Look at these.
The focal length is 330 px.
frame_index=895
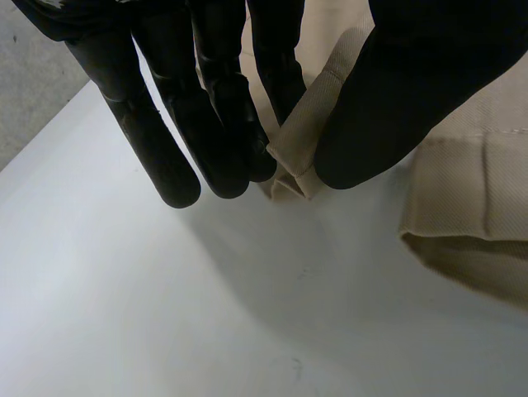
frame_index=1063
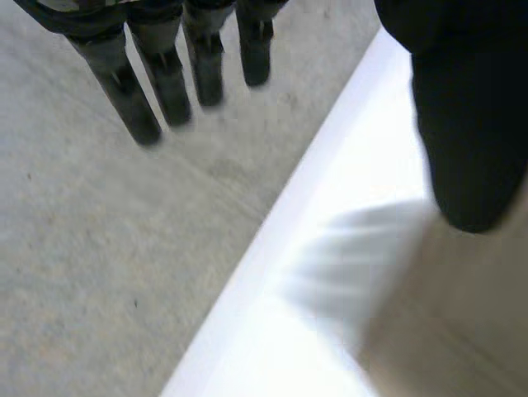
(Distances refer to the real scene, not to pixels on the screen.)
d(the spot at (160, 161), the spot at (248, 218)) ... 16.4 centimeters.
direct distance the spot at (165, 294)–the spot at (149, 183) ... 16.9 centimeters.
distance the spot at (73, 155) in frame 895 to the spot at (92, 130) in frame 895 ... 3.6 centimeters.
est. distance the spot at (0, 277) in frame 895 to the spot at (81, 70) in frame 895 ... 38.0 centimeters.
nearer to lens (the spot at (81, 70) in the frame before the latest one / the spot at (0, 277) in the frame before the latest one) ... The spot at (0, 277) in the frame before the latest one.
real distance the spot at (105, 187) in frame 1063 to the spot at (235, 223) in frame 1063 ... 20.1 centimeters.
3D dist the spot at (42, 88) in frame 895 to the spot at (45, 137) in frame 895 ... 8.8 centimeters.
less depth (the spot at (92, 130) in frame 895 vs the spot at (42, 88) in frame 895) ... The spot at (92, 130) in frame 895.
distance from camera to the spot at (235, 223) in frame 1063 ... 52.6 centimeters.
